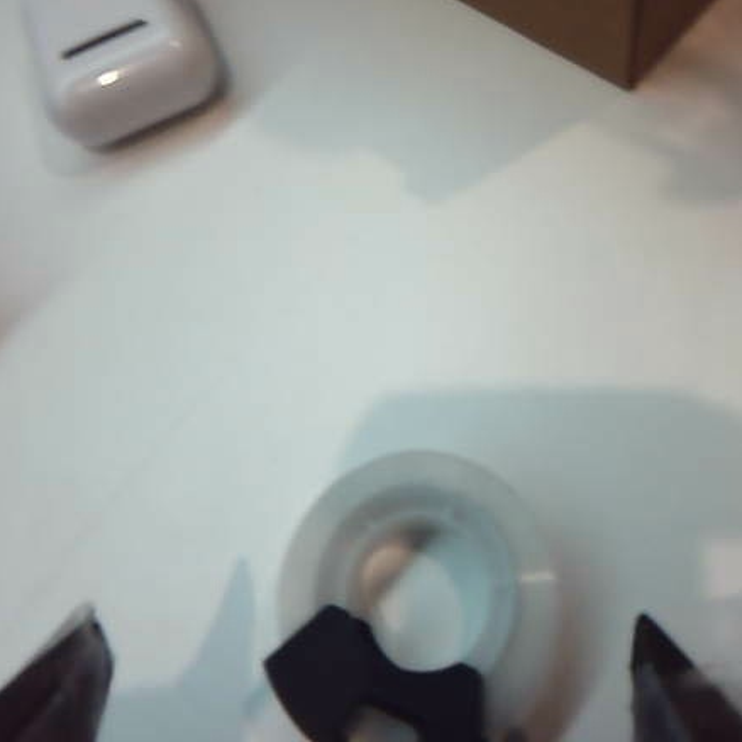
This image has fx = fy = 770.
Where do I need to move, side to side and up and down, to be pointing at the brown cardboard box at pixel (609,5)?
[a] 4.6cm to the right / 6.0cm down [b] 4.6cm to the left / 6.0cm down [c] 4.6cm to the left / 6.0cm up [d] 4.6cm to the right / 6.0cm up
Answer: d
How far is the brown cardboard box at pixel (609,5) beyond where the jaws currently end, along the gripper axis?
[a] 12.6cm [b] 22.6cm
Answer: a
